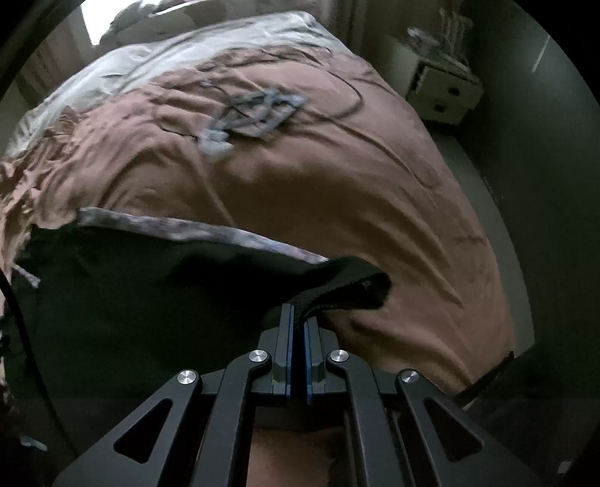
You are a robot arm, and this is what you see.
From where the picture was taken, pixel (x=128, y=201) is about 0.208 meters away.
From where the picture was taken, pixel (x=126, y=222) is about 0.180 meters away.
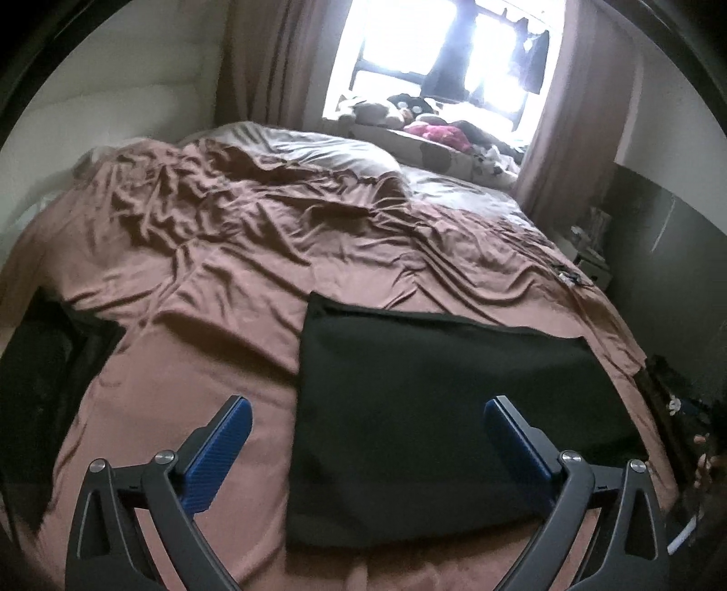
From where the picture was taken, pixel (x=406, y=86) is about 1.627 meters away.
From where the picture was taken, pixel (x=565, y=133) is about 1.054 meters away.
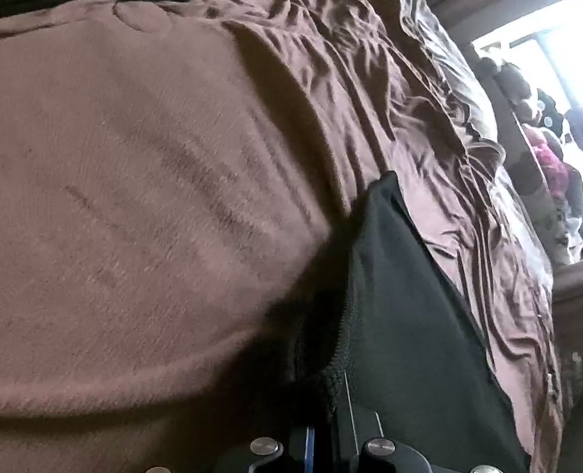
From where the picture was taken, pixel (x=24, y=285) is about 0.104 meters away.
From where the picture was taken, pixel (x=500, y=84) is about 1.251 meters away.
